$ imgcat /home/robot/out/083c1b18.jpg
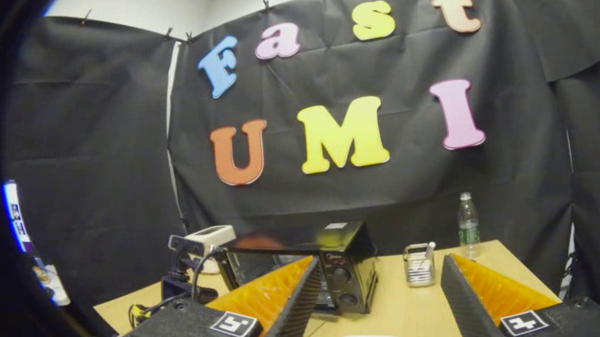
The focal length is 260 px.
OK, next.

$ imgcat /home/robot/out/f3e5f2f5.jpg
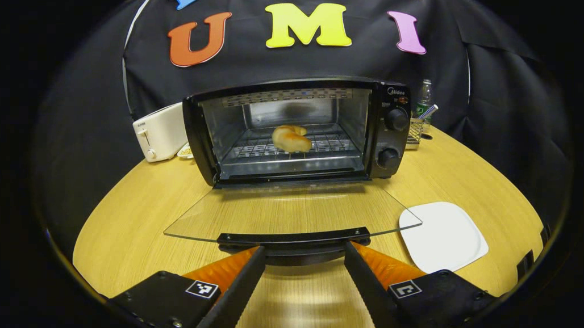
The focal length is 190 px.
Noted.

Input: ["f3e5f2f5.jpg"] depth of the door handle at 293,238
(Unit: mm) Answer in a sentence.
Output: I'd estimate 140 millimeters.
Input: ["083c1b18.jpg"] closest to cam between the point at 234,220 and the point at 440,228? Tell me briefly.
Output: Looks like the point at 440,228.
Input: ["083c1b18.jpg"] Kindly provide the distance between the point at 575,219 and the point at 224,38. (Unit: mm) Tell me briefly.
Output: Just about 2068 millimeters.
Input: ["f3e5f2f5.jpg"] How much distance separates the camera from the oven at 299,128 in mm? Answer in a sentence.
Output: The camera is 301 millimeters from the oven at 299,128.
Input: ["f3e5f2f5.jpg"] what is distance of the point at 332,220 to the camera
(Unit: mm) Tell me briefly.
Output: 218 millimeters.
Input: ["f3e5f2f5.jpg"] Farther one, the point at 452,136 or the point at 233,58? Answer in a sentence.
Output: The point at 452,136 is further.
